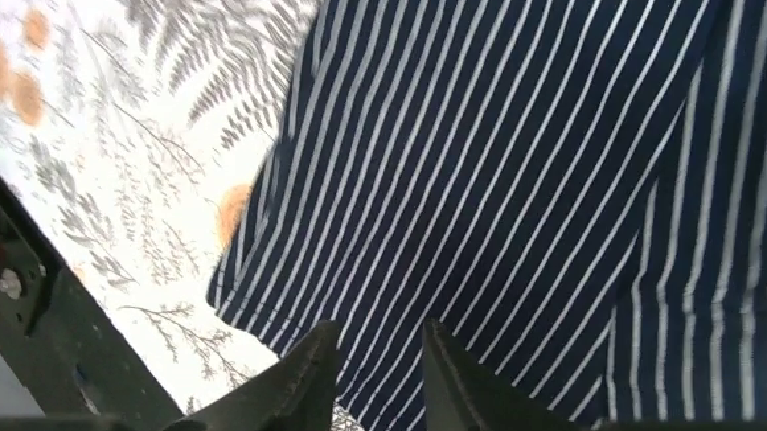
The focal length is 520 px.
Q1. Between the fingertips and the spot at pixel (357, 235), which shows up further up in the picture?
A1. In the picture, the spot at pixel (357, 235) appears further up.

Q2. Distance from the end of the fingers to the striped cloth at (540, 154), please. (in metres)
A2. That's about 0.071 m.

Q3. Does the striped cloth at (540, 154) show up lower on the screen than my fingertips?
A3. No.

